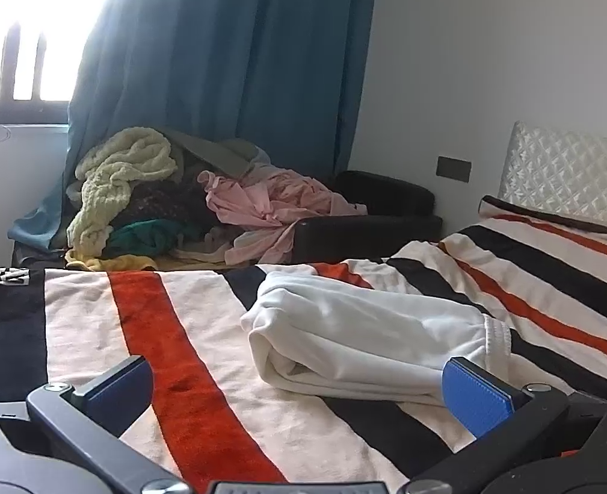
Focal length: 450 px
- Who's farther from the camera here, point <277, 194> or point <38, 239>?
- point <277, 194>
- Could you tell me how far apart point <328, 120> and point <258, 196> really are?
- 0.80m
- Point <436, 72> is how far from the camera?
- 1.74m
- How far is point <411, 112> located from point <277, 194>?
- 0.73m
